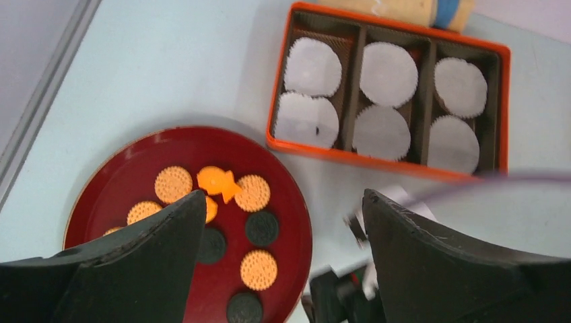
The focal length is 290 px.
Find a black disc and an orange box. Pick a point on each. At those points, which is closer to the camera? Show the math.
Black disc: pixel (262, 225), depth ≈ 37.7 cm
Orange box: pixel (345, 29), depth ≈ 41.8 cm
Comparison: 37.7 < 41.8
Answer: black disc
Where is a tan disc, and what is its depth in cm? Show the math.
Pixel: (173, 182)
Opposite edges: (155, 193), (189, 173)
Size in the image = √((189 − 155)² + (193 − 173)²) = 39 px
Actual size ≈ 5.1 cm
Depth = focal length × actual size / size in the image = 290 × 5.1 / 39 = 37.9 cm
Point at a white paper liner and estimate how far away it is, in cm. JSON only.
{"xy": [389, 72], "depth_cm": 43.7}
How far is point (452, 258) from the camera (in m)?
0.069
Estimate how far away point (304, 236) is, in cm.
38.3
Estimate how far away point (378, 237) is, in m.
0.125
